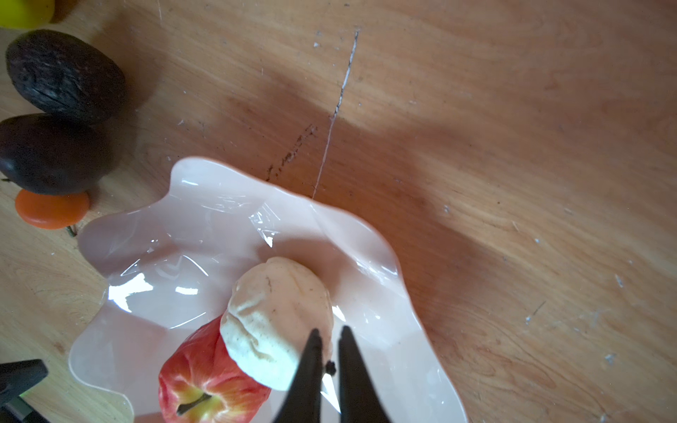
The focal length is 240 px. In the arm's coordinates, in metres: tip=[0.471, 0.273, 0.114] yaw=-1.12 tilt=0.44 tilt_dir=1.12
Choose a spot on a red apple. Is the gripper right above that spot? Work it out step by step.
Red apple: pixel (208, 391)
Where the gripper would land: (361, 259)
Gap right in the picture ≈ -0.081 m
Gap up in the picture ≈ -0.061 m
Picture right, in the arm's axes = (cos(yaw), sin(yaw)) = (cos(-1.12), sin(-1.12)) = (0.436, -0.900)
Picture up, in the arm's axes = (-sin(yaw), cos(yaw)) = (0.900, 0.436)
Move = gap right * picture right + gap up * picture up = -0.081 * (0.436, -0.900) + (-0.061) * (0.900, 0.436) = (-0.090, 0.046) m
Goal = tip + move = (0.471, 0.273) + (-0.090, 0.046) = (0.381, 0.319) m
Distance to move = sqrt((-0.090)^2 + 0.046^2) = 0.101 m
Lined up (within 0.02 m)? 0.101 >= 0.02, so no
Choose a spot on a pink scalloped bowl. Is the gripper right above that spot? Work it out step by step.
Pink scalloped bowl: pixel (172, 251)
Where the gripper would land: (361, 259)
Gap right in the picture ≈ -0.140 m
Gap up in the picture ≈ 0.005 m
Picture right, in the arm's axes = (cos(yaw), sin(yaw)) = (cos(-1.12), sin(-1.12)) = (0.436, -0.900)
Picture up, in the arm's axes = (-sin(yaw), cos(yaw)) = (0.900, 0.436)
Move = gap right * picture right + gap up * picture up = -0.140 * (0.436, -0.900) + 0.005 * (0.900, 0.436) = (-0.057, 0.128) m
Goal = tip + move = (0.471, 0.273) + (-0.057, 0.128) = (0.414, 0.401) m
Distance to move = sqrt((-0.057)^2 + 0.128^2) = 0.140 m
Lined up (within 0.02 m)? 0.140 >= 0.02, so no
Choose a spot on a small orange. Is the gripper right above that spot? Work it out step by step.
Small orange: pixel (50, 212)
Where the gripper would land: (361, 259)
Gap right in the picture ≈ -0.263 m
Gap up in the picture ≈ 0.030 m
Picture right, in the arm's axes = (cos(yaw), sin(yaw)) = (cos(-1.12), sin(-1.12)) = (0.436, -0.900)
Picture up, in the arm's axes = (-sin(yaw), cos(yaw)) = (0.900, 0.436)
Move = gap right * picture right + gap up * picture up = -0.263 * (0.436, -0.900) + 0.030 * (0.900, 0.436) = (-0.088, 0.250) m
Goal = tip + move = (0.471, 0.273) + (-0.088, 0.250) = (0.383, 0.523) m
Distance to move = sqrt((-0.088)^2 + 0.250^2) = 0.265 m
Lined up (within 0.02 m)? 0.265 >= 0.02, so no
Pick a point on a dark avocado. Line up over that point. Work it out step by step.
Dark avocado: pixel (69, 80)
Where the gripper would land: (361, 259)
Gap right in the picture ≈ -0.188 m
Gap up in the picture ≈ 0.120 m
Picture right, in the arm's axes = (cos(yaw), sin(yaw)) = (cos(-1.12), sin(-1.12)) = (0.436, -0.900)
Picture up, in the arm's axes = (-sin(yaw), cos(yaw)) = (0.900, 0.436)
Move = gap right * picture right + gap up * picture up = -0.188 * (0.436, -0.900) + 0.120 * (0.900, 0.436) = (0.026, 0.222) m
Goal = tip + move = (0.471, 0.273) + (0.026, 0.222) = (0.497, 0.495) m
Distance to move = sqrt(0.026^2 + 0.222^2) = 0.224 m
Already lined up (within 0.02 m)? 0.224 >= 0.02, so no
